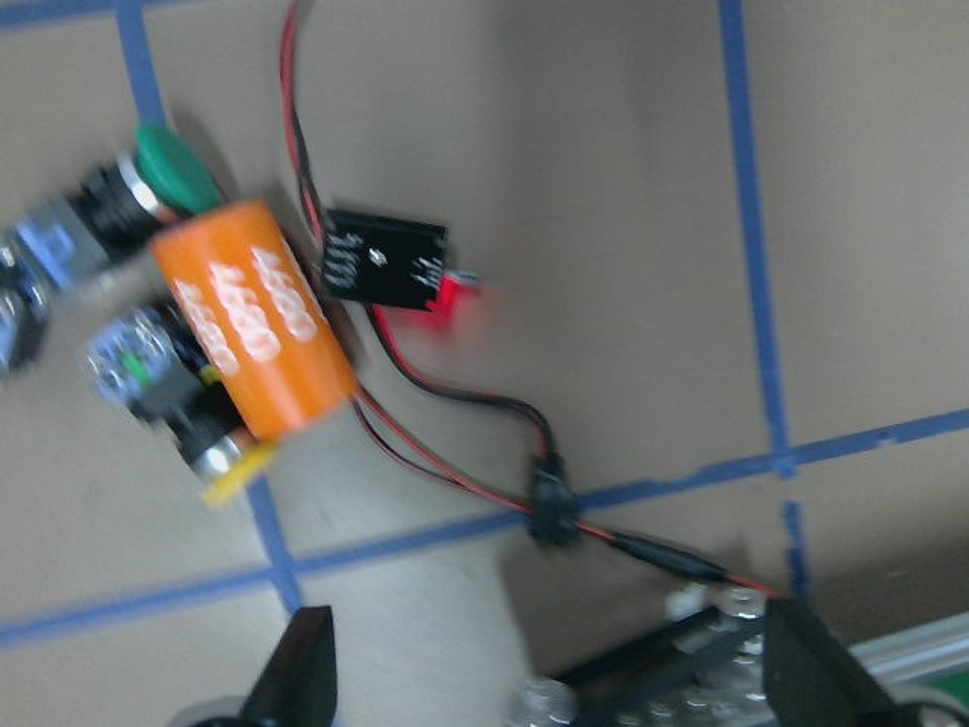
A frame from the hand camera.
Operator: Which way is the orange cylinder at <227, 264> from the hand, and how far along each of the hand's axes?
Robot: Travel 10.7 centimeters left, 8.4 centimeters up and 10.2 centimeters forward.
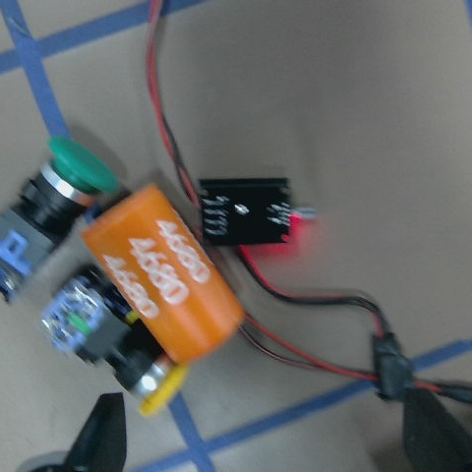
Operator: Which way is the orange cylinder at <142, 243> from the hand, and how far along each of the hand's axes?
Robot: Travel 5.2 centimeters left, 4.9 centimeters up and 6.2 centimeters forward.
